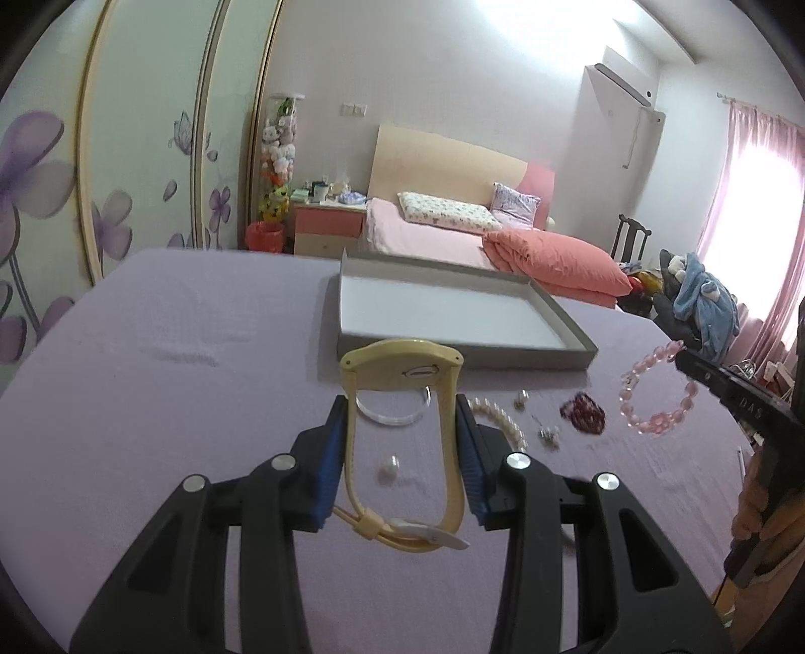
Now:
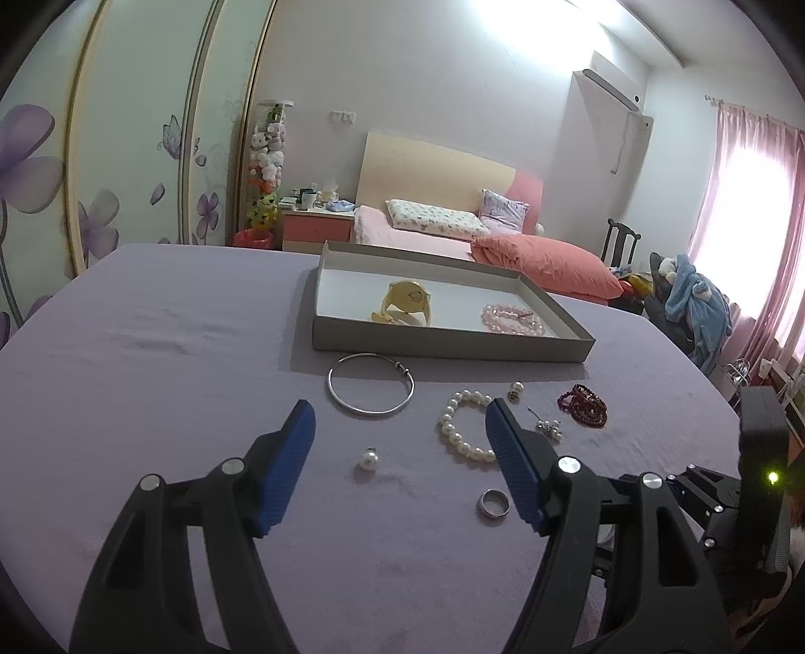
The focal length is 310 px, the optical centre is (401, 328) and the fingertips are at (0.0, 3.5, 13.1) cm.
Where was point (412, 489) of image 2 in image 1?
[429, 492]
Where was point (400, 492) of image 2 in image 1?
[419, 494]
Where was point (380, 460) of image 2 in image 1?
[401, 465]
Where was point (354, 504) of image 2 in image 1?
[378, 505]
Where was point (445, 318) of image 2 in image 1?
[458, 327]
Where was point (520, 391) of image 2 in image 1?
[525, 399]
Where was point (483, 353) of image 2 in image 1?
[493, 362]
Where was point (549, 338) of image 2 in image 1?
[554, 348]
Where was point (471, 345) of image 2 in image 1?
[482, 355]
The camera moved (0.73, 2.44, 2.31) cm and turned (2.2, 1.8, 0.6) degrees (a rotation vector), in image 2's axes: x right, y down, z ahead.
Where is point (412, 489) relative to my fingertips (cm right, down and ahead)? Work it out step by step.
In image 1: (429, 492)
Lens distortion: too large to triangulate
Depth by eye ≈ 17.2 cm
Right of the camera ≈ 0.7 cm
Down from the camera ≈ 9.9 cm
From the fingertips = (right, down, depth) − fingertips = (0.7, 9.9, 17.2) − (0.0, 3.5, 13.1) = (0.7, 6.4, 4.1) cm
If I closed now, would that point be between the fingertips? no
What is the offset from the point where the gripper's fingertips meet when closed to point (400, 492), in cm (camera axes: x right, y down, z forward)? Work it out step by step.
In image 1: (419, 494)
Lens distortion: too large to triangulate
Depth by eye ≈ 16.9 cm
Right of the camera ≈ -0.1 cm
Down from the camera ≈ 9.9 cm
From the fingertips = (right, down, depth) − fingertips = (-0.1, 9.9, 16.9) − (0.0, 3.5, 13.1) = (-0.1, 6.4, 3.8) cm
If I closed now, would that point be between the fingertips? no
